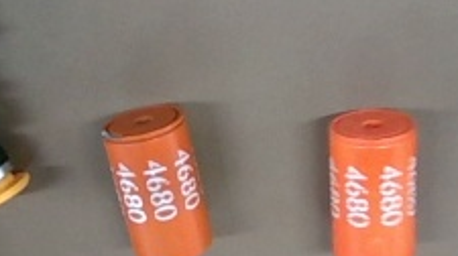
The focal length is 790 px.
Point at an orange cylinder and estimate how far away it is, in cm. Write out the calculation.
Position in the image: (149, 141)
Endpoints: (119, 196), (198, 176)
Size in pixels = sqrt((198 - 119)^2 + (196 - 176)^2) = 81 px
Actual size: about 4.3 cm
Depth = focal length * actual size / size in pixels = 790 * 4.3 / 81 = 41.9 cm
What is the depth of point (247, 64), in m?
0.431
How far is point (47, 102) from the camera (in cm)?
44.3
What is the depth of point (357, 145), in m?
0.403
